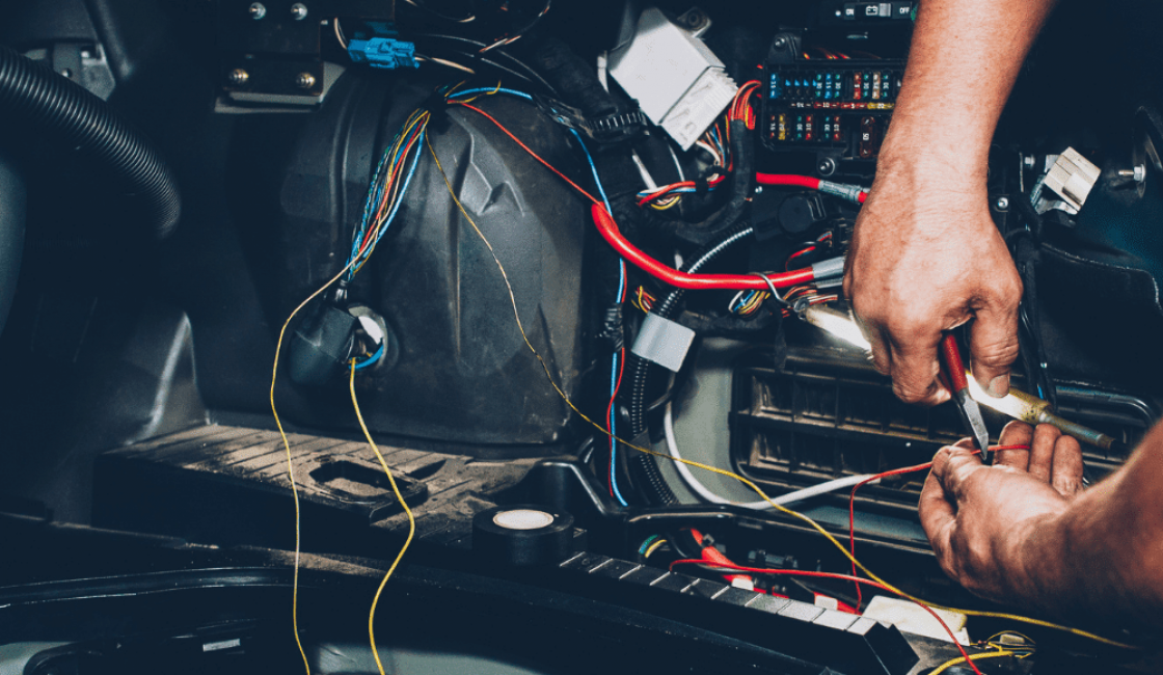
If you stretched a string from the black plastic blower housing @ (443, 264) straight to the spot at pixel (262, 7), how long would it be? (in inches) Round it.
10 inches.
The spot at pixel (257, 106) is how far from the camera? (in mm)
762 millimetres.
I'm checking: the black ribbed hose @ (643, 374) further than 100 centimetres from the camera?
Nope.
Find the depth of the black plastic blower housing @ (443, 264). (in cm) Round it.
71 centimetres.
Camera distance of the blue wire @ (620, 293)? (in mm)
710 millimetres.
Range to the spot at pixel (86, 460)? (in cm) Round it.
72 centimetres.
